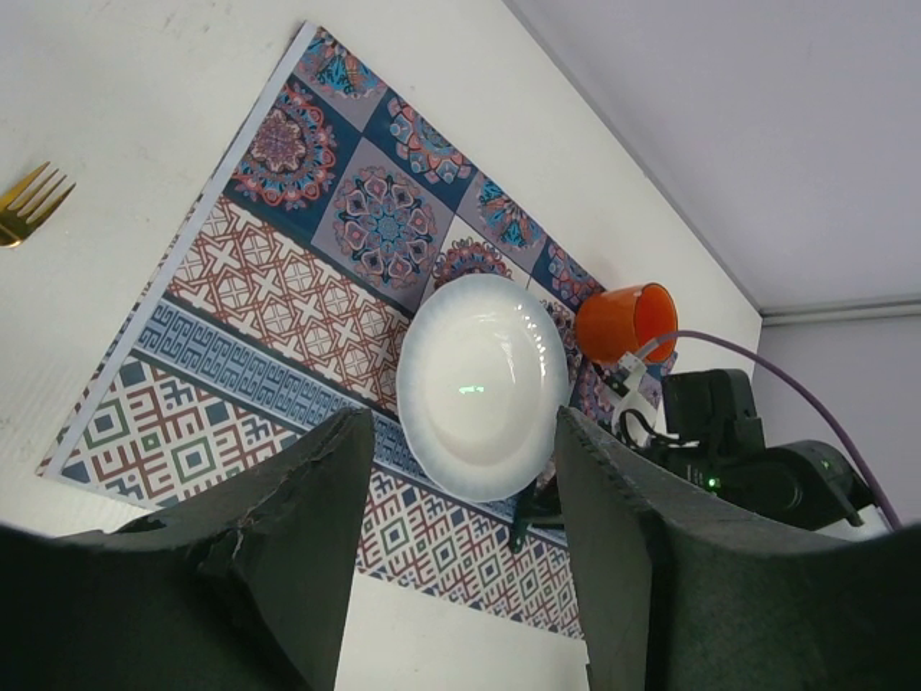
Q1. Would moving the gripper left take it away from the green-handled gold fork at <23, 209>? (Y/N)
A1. N

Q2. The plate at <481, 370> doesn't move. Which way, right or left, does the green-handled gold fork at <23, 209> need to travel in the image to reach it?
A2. right

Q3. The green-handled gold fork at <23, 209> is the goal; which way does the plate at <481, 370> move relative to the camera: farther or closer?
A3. closer

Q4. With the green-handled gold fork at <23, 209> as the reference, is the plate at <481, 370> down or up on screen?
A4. down

